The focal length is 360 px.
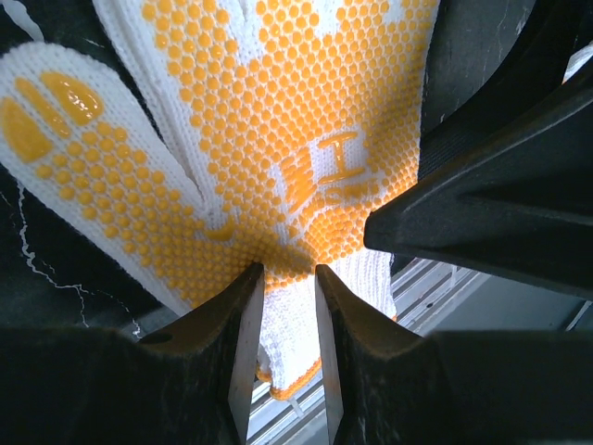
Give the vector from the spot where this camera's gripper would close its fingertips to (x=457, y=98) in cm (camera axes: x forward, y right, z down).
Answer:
(4.1, 9.0, -8.6)

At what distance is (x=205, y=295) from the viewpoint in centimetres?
12.8

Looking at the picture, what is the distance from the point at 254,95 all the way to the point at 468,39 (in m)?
0.13

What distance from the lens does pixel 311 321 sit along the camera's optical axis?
166 mm

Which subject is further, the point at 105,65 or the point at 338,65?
the point at 338,65

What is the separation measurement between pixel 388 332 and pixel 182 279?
7.0 cm

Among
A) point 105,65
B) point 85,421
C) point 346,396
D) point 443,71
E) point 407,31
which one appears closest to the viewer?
point 85,421

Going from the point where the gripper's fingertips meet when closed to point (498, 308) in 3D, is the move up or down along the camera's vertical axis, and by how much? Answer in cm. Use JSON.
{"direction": "down", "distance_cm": 7.2}

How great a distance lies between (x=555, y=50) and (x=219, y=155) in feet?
0.46

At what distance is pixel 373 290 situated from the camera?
0.18 metres

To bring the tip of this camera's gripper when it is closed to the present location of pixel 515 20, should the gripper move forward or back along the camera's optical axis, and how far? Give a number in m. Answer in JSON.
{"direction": "forward", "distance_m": 0.041}

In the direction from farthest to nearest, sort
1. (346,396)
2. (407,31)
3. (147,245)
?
(407,31) → (147,245) → (346,396)

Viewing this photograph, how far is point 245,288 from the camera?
0.363 feet

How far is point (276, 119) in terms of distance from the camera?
11.5 centimetres

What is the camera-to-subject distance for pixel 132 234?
0.335 ft

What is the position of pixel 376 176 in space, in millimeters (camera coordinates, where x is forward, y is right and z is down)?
(150, 36, -20)

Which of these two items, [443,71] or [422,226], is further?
[443,71]

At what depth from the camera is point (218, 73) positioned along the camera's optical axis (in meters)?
0.10

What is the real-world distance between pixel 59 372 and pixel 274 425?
229 millimetres

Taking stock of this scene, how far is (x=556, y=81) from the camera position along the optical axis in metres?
0.15

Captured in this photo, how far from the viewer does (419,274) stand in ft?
0.84

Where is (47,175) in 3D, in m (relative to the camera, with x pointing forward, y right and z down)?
(0.085, -0.057, -0.012)

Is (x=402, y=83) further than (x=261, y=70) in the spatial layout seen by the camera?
Yes

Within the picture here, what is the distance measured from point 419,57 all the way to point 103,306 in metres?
0.15

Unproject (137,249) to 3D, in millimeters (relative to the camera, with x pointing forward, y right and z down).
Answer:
(105, -44, 7)

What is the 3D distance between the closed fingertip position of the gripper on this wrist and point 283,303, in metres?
0.01
